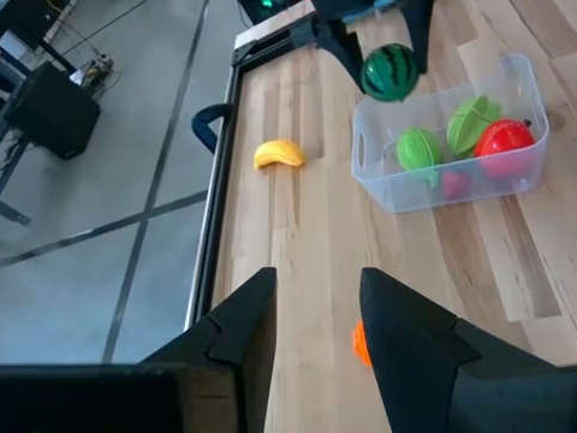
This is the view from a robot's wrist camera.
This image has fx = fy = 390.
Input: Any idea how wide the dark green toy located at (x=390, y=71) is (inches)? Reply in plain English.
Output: I'd estimate 2 inches.
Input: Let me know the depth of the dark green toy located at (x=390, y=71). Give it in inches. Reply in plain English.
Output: 16 inches or so.
